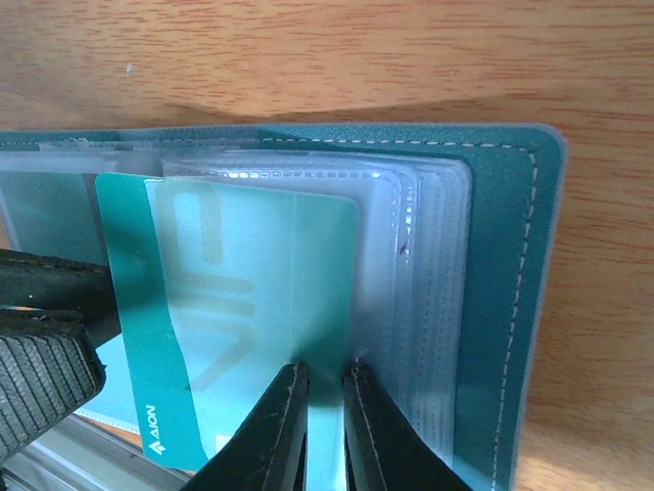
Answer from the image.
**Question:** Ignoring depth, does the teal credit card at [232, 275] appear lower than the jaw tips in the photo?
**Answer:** no

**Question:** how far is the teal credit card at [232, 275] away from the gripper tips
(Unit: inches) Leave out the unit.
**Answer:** 1.4

